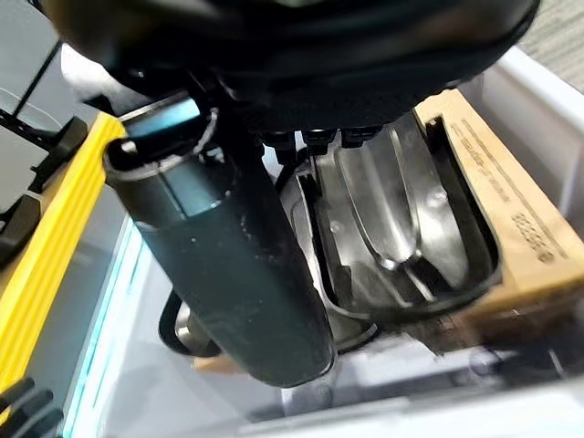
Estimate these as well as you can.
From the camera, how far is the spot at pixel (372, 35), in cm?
4.3 cm.
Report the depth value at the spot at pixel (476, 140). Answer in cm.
24.5 cm.
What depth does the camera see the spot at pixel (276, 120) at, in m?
0.065 m.
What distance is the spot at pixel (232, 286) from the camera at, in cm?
6.9 cm.
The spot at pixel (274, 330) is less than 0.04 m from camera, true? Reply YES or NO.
NO.
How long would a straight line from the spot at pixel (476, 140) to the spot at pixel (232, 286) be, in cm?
27.0 cm.
